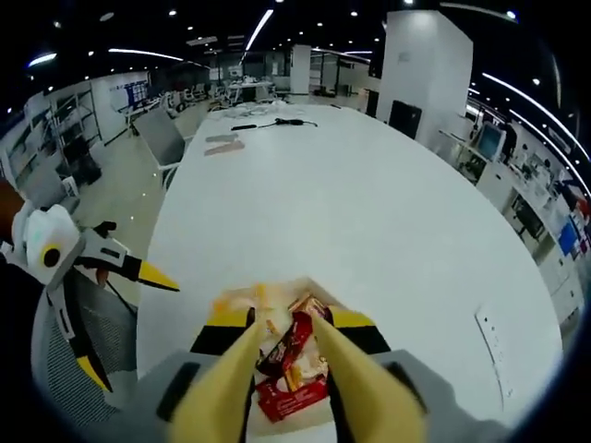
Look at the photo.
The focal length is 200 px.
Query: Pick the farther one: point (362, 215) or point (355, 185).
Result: Point (355, 185).
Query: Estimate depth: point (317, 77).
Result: 4887 mm.
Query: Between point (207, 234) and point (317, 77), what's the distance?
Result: 6579 mm.
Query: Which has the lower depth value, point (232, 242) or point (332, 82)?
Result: Point (232, 242).
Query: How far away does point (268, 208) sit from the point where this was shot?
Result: 408 mm.
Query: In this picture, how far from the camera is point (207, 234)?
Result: 346 mm.
